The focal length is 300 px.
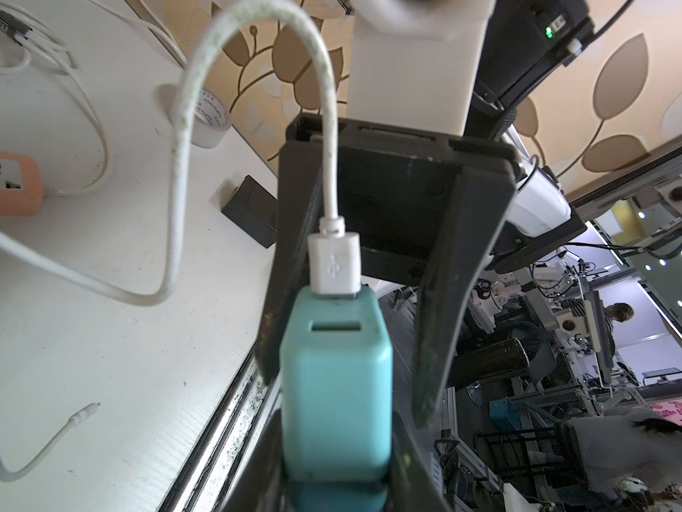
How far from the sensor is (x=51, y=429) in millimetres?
256

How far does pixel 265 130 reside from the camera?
68.8cm

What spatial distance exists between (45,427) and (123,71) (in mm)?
474

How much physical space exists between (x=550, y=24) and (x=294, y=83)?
562 mm

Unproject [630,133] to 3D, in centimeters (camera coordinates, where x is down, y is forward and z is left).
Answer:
(-20.2, 53.2, -50.9)

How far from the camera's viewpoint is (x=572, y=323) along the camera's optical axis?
2.208 ft

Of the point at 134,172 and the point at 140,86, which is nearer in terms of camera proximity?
the point at 134,172

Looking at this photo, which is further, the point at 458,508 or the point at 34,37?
the point at 458,508

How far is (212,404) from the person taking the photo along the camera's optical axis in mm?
362

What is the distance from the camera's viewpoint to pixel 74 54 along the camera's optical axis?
0.417 m

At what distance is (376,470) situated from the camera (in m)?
0.074

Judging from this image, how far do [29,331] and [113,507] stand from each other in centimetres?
17.0

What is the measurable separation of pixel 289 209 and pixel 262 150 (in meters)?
0.665

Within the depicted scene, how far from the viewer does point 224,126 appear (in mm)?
528

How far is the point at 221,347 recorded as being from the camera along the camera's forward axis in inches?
15.76

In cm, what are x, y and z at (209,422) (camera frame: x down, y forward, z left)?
(18.6, 35.2, 15.8)

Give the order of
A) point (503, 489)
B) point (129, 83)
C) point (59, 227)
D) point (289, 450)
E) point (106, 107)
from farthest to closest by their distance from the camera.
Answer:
point (503, 489) → point (129, 83) → point (106, 107) → point (59, 227) → point (289, 450)

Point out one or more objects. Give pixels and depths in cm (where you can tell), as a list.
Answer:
- USB plug (334, 263): 9.3 cm
- white cable (183, 130)
- orange power strip (3, 185): 27.6 cm
